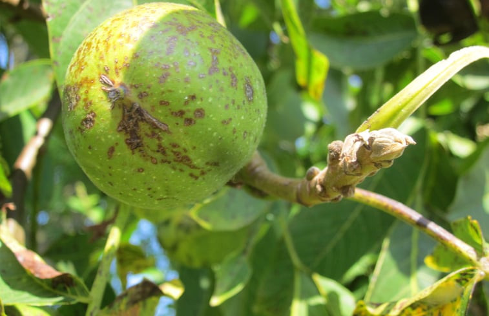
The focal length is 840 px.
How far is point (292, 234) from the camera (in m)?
0.301
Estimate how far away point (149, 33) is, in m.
0.199
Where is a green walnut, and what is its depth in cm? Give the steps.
Position in the image: (163, 105)
Edge pixels: (137, 206), (188, 6)
Size in the image = √((188 - 137)² + (206 - 6)²) = 206 px
Physical size ≈ 4.9 cm
Distance = focal length · physical size / size in the image = 840 · 4.9 / 206 = 20.0 cm
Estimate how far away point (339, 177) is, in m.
0.197
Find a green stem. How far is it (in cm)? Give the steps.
Position in the image: (418, 223)
Edge pixels: (356, 188), (486, 267)
Size in the image = √((486 - 356)² + (267 - 188)²) = 152 px
Physical size ≈ 3.9 cm
Distance = focal length · physical size / size in the image = 840 · 3.9 / 152 = 21.6 cm
